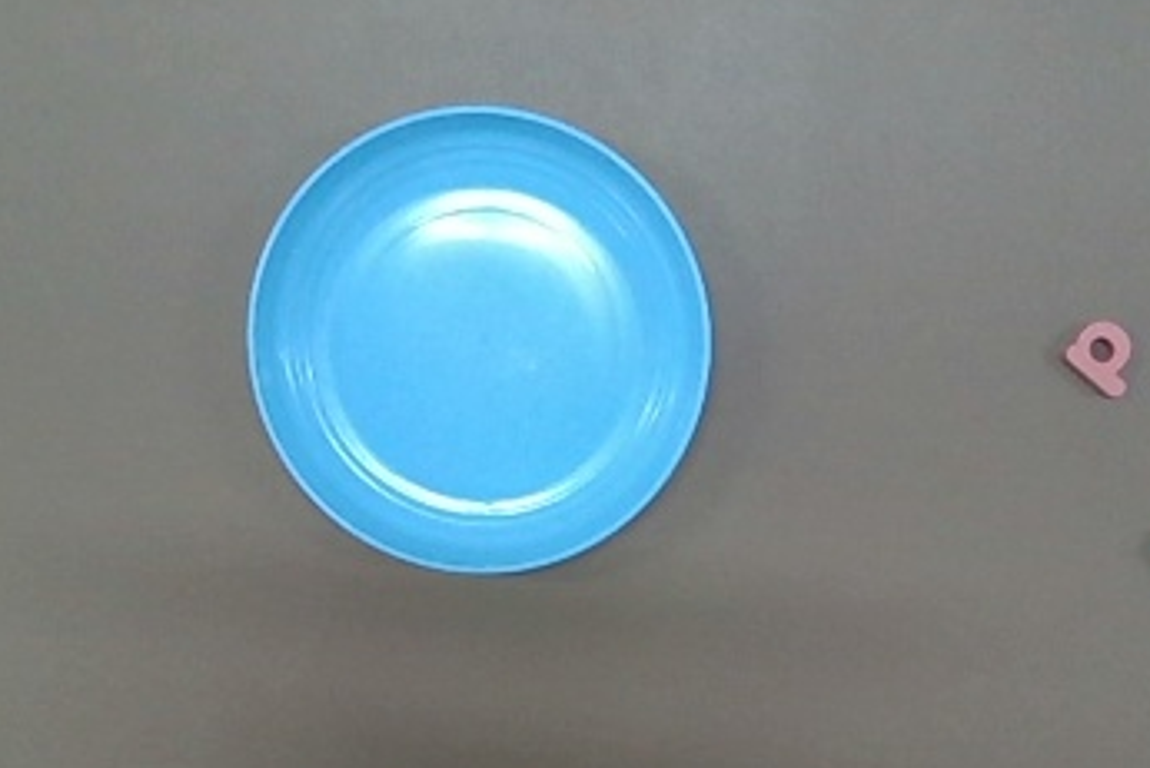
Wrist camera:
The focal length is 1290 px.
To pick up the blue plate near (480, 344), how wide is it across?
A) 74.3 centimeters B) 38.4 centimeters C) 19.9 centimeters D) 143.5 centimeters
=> C
